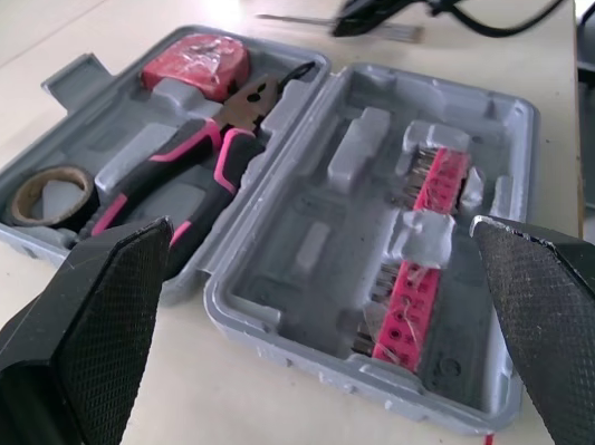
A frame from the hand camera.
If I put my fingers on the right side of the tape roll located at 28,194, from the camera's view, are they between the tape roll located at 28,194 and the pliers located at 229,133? yes
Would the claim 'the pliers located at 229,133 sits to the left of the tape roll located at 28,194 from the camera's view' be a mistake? yes
